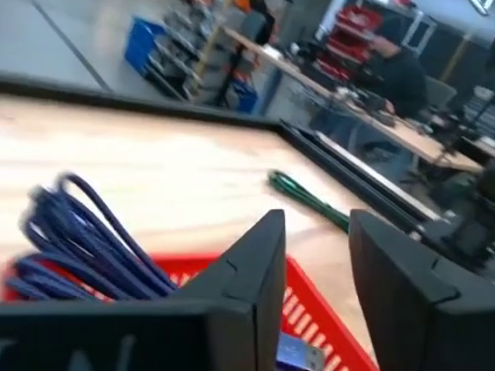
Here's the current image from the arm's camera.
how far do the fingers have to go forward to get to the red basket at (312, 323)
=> 7.7 cm or so.
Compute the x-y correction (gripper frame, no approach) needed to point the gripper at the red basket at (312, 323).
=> Go 0.5 cm to the right and 10.6 cm down.
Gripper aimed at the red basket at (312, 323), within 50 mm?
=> No
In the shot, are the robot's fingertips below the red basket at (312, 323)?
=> No.
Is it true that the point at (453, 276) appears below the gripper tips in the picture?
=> Yes.
